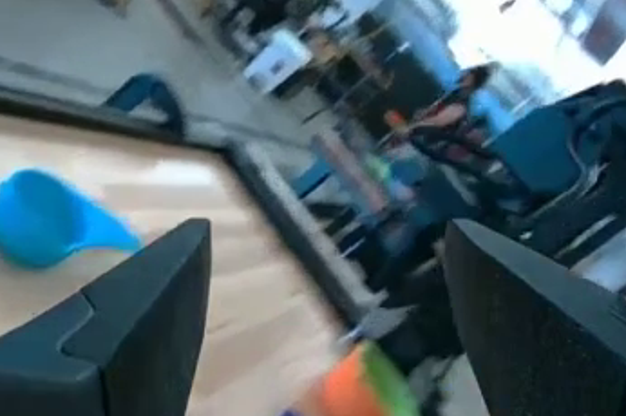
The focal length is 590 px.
Q1. For the blue cup at [35, 234], what's the left/right correction for the gripper in centimetres?
A1. 16.5 cm left

Q2. Project the fingertip-to-blue cup at [35, 234] vector onto the approach axis: how long is it in centimetres?
A2. 22.6 cm

